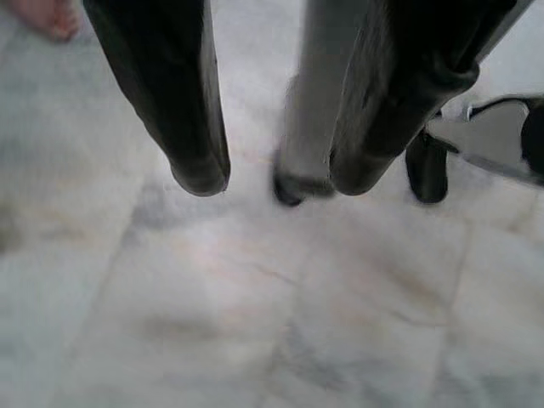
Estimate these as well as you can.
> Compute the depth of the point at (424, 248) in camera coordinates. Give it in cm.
Maybe 58.8 cm.
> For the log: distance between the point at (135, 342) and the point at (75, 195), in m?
Roughly 0.260 m.
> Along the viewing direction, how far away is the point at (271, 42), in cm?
59.2 cm.
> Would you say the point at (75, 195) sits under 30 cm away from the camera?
No.
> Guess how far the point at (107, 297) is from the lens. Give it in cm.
I'd estimate 53.9 cm.
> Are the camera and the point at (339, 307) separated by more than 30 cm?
Yes.
